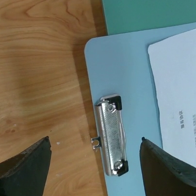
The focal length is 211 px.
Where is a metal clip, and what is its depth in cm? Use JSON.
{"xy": [111, 135], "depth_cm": 23.6}
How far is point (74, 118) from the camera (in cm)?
23.9
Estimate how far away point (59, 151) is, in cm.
24.3
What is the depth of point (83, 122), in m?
0.243
